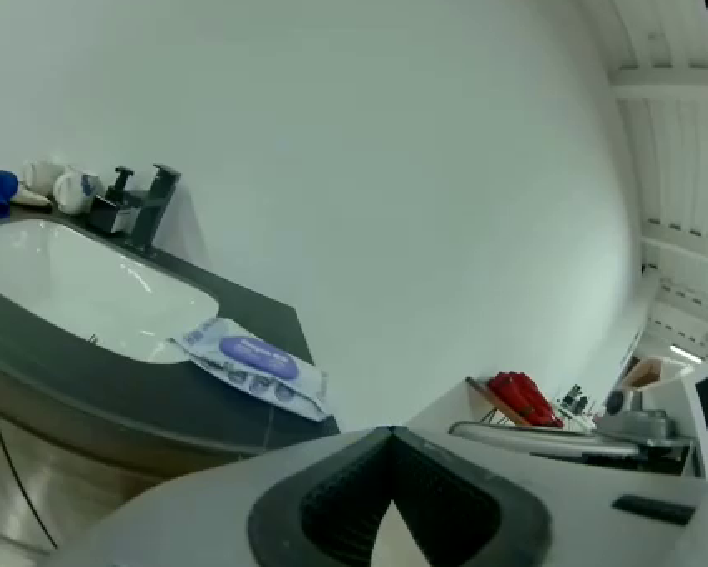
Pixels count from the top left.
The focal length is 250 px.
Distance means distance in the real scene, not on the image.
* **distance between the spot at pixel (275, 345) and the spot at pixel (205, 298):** 0.182m
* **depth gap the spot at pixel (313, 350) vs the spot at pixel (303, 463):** 0.680m
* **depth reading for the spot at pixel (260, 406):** 0.273m
